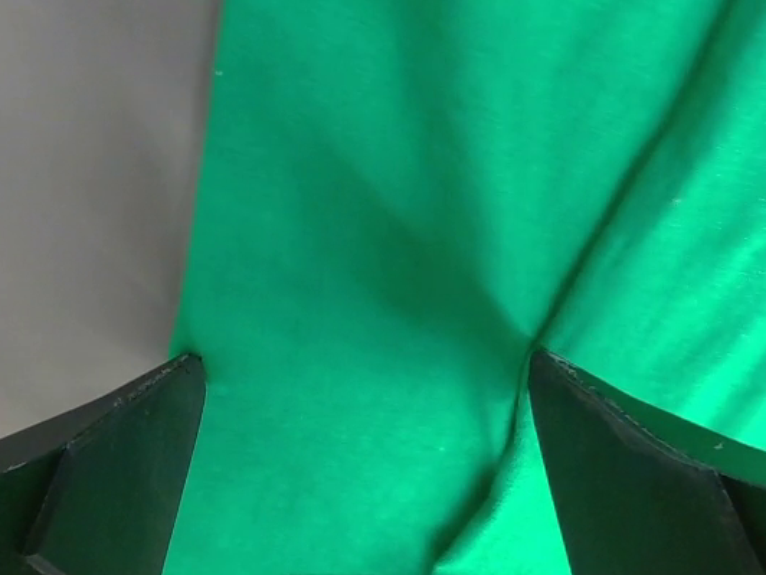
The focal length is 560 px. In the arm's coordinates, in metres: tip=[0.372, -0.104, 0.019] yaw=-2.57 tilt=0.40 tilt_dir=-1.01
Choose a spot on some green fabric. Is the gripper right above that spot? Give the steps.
Green fabric: pixel (483, 153)
Where the gripper would land: (363, 361)
Offset right in the picture ≈ 0.027 m
Offset up in the picture ≈ 0.055 m
Picture right, in the arm's axes = (cos(yaw), sin(yaw)) = (cos(-2.57), sin(-2.57)) = (-0.841, -0.541)
Picture up, in the arm's axes = (-sin(yaw), cos(yaw)) = (0.541, -0.841)
Move = offset right × picture right + offset up × picture up = 0.027 × (-0.841, -0.541) + 0.055 × (0.541, -0.841) = (0.007, -0.061) m
Goal = tip + move = (0.372, -0.104) + (0.007, -0.061) = (0.379, -0.165) m
Distance to move = √(0.007² + (-0.061)²) = 0.061 m
Lined up (within 0.02 m)? 0.061 ≥ 0.02, so no
